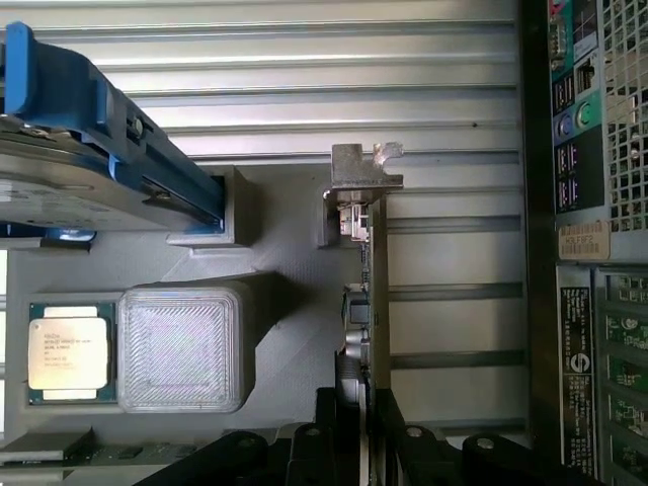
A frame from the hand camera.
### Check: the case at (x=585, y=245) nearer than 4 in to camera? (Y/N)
N

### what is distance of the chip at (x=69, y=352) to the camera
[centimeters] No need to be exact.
21

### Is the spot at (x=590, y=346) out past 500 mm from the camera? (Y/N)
N

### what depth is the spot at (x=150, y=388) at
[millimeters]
85

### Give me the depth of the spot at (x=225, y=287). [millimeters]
89

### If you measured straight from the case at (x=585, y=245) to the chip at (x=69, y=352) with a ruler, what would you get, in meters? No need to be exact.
0.27

